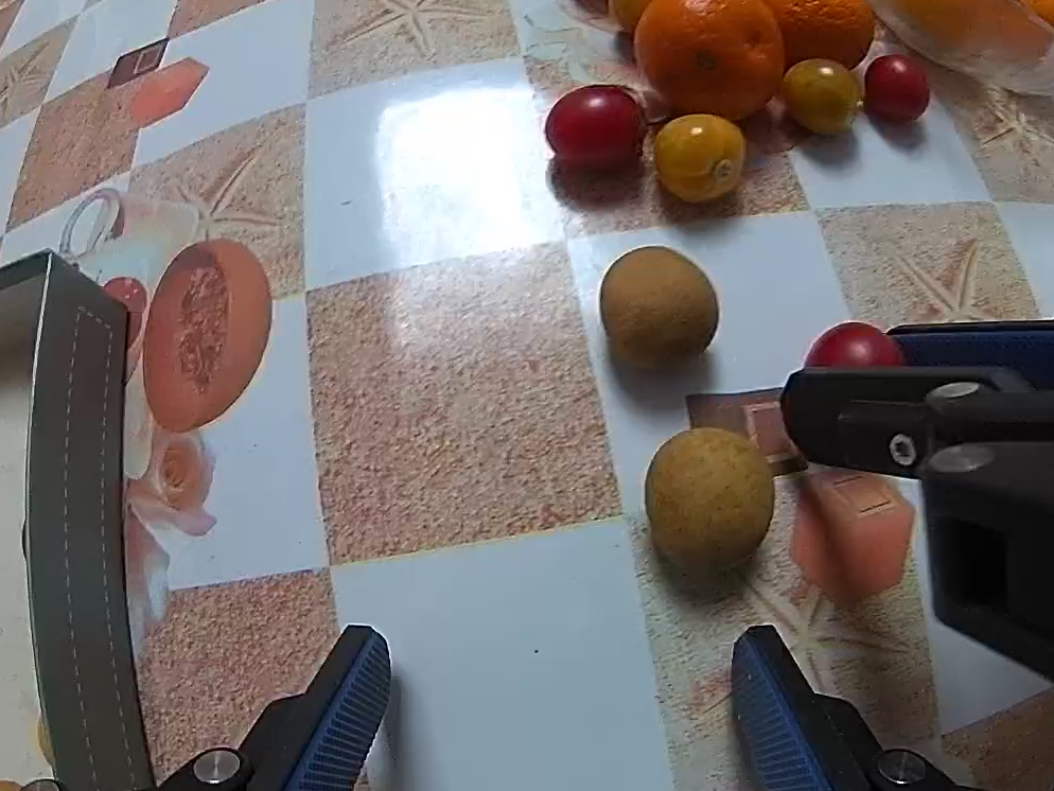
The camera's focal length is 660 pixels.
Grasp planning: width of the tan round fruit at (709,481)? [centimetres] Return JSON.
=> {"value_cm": 2.4}
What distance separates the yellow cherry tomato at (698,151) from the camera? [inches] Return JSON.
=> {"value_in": 5.3}
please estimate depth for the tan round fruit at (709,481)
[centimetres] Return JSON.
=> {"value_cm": 11.5}
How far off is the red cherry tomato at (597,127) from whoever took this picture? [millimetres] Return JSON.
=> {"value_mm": 137}
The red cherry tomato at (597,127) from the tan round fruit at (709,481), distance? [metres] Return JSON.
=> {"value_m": 0.086}
